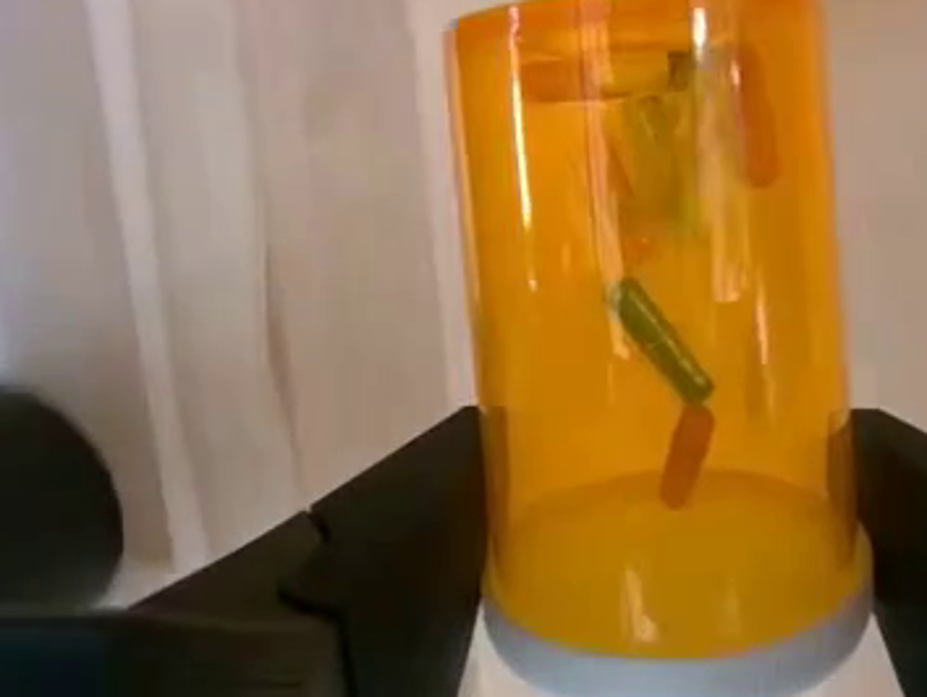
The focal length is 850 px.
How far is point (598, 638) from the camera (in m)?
0.080
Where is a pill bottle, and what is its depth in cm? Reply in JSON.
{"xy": [645, 171], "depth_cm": 7.9}
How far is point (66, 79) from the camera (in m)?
0.228
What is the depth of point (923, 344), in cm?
19.3
